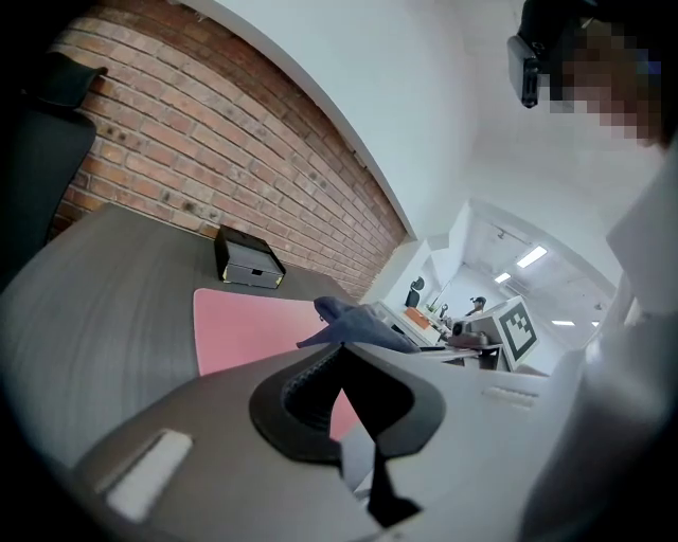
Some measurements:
[request] For this image, determine the depth of the small black box at (249, 260).
[reply] Approximately 46.1 cm
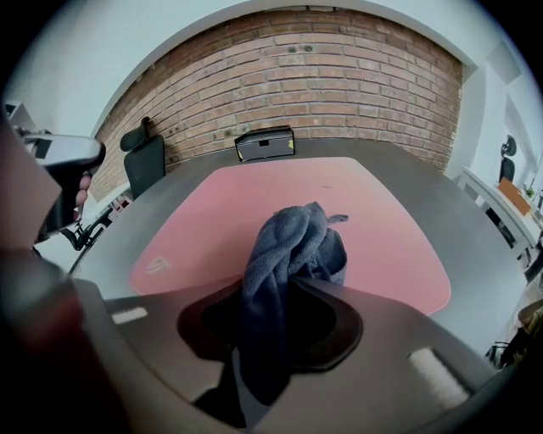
[request] For this image, determine the depth of the small black box at (265, 145).
[reply] Approximately 39.9 cm
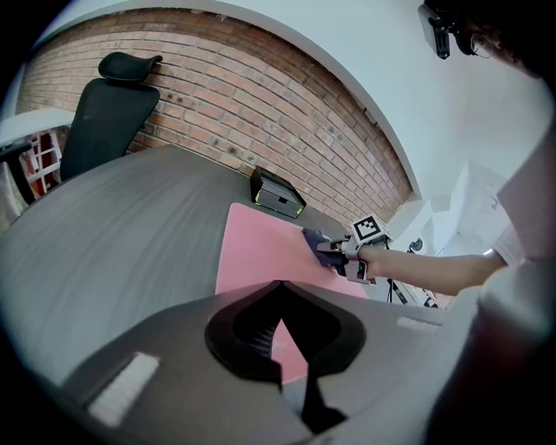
[request] For this image, determine the depth of the brick wall at (261, 105).
[reply] Approximately 47.9 cm
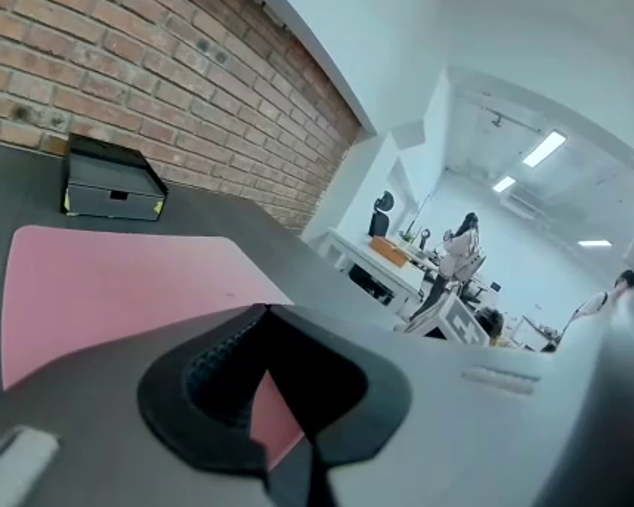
[request] For this image, determine the depth of the spot at pixel (253, 92).
[reply] Approximately 62.0 cm
